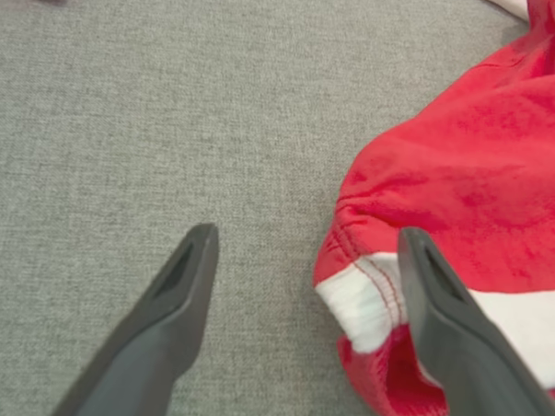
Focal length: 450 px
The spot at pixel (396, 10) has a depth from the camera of 10.0 in.
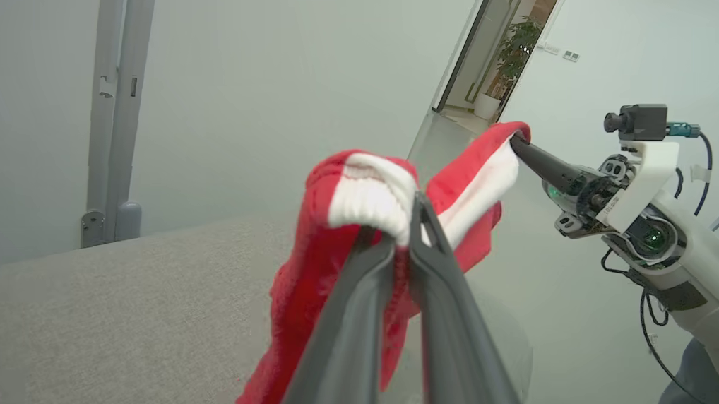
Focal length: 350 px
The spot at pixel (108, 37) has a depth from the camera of 22.0 in.
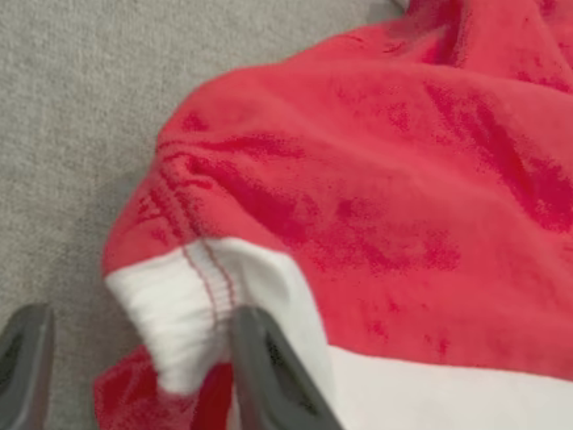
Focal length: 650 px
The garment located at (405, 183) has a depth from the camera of 5.9 in.
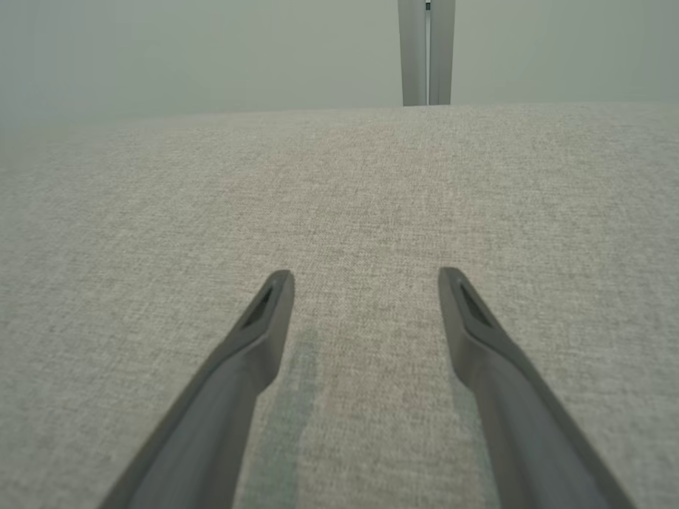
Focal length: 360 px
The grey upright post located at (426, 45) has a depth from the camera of 20.0 in.
